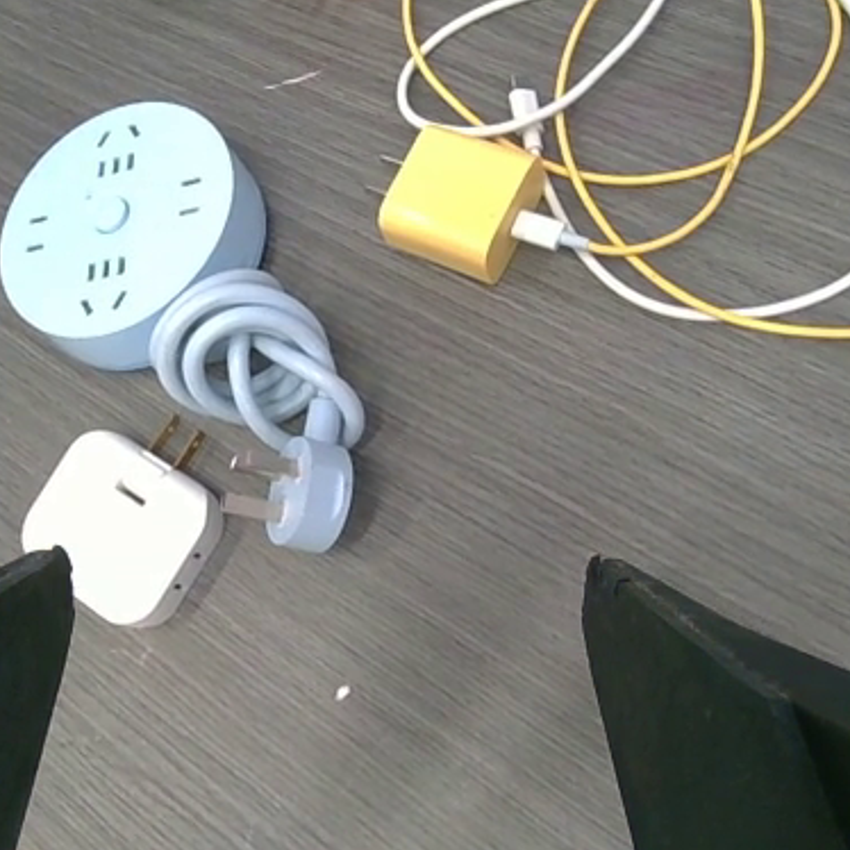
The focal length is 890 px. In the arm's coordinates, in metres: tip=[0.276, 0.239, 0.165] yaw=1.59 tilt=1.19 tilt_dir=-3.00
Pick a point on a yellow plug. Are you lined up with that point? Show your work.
Yellow plug: pixel (462, 187)
Spot straight below the gripper: (462, 655)
Error right in the image: about 0.010 m
Error up in the image: about 0.149 m
Image right, in the arm's axes = (cos(yaw), sin(yaw)) = (cos(1.59), sin(1.59)) = (-0.019, 1.000)
Image up, in the arm's axes = (-sin(yaw), cos(yaw)) = (-1.000, -0.019)
Move = error right * image right + error up * image up = 0.010 * (-0.019, 1.000) + 0.149 * (-1.000, -0.019) = (-0.149, 0.007) m
New position = tip + move = (0.276, 0.239) + (-0.149, 0.007) = (0.127, 0.246) m
Length of the move = sqrt((-0.149)^2 + 0.007^2) = 0.149 m
Lined up (within 0.02 m)? 0.149 >= 0.02, so no
